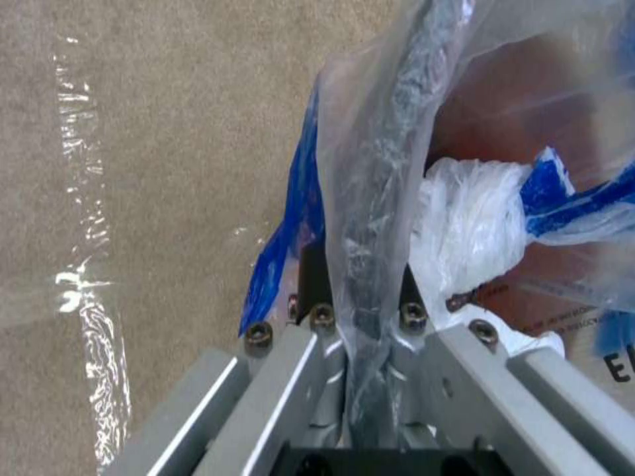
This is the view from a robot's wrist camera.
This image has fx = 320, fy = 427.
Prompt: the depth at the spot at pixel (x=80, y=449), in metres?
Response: roughly 0.347 metres

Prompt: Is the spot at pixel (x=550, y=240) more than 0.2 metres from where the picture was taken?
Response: yep

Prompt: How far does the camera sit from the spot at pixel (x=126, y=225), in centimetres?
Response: roughly 39.0 centimetres

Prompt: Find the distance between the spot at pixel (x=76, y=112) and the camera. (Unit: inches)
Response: roughly 15.5 inches

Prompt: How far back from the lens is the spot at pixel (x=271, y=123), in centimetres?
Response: roughly 45.9 centimetres

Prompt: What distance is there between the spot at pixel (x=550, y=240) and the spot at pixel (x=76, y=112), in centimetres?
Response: roughly 50.8 centimetres

